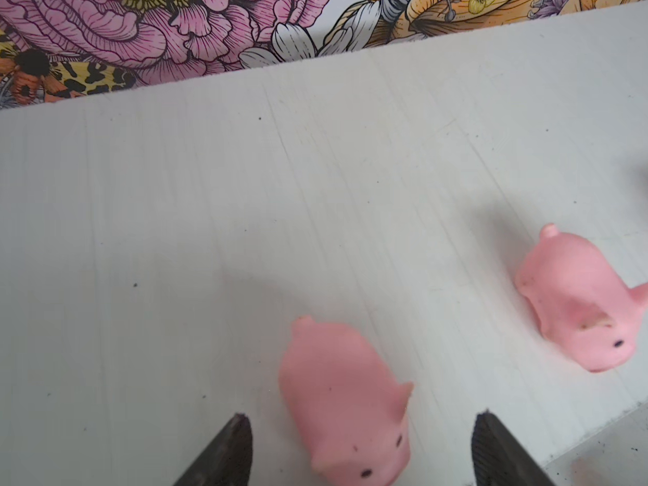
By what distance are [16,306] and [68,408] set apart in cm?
4.0

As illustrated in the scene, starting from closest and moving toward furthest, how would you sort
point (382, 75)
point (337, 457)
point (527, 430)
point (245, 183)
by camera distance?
point (337, 457)
point (527, 430)
point (245, 183)
point (382, 75)

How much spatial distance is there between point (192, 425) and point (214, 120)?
0.120 metres

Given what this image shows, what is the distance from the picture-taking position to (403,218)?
148 mm

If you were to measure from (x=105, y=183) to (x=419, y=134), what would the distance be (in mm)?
139

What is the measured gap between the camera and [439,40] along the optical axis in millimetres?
202

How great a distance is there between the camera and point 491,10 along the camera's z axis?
0.446 metres

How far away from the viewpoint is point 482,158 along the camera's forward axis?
16.3 centimetres

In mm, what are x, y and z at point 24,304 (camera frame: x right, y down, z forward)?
(-100, 19, 132)

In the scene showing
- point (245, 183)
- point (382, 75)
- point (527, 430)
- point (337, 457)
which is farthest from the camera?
point (382, 75)

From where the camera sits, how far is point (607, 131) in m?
0.173

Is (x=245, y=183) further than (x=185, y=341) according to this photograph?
Yes

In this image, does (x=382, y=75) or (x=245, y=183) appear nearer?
(x=245, y=183)

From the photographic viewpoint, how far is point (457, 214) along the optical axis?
0.490 ft

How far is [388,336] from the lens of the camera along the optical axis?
0.126 m

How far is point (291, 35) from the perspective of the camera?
1.344 feet

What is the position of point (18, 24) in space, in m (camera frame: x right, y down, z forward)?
(-0.265, -0.180, 0.339)

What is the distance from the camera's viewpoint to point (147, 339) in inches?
5.00

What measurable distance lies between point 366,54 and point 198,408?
0.179 metres

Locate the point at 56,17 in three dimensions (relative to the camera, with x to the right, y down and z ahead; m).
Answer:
(-0.236, -0.189, 0.342)

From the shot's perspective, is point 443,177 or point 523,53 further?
point 523,53

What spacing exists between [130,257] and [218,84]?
91 mm

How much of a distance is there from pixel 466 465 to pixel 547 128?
158mm
